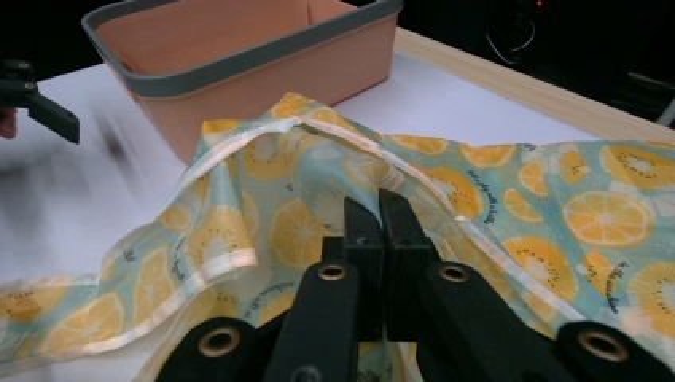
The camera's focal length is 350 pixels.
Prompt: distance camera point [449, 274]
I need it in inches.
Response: Its depth is about 2.8 inches.

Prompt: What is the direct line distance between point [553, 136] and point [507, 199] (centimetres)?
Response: The distance is about 11.0 centimetres.

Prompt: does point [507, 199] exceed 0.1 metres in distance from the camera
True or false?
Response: True

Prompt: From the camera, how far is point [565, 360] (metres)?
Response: I'd estimate 0.054 metres.

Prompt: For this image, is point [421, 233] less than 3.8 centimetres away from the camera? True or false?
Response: False

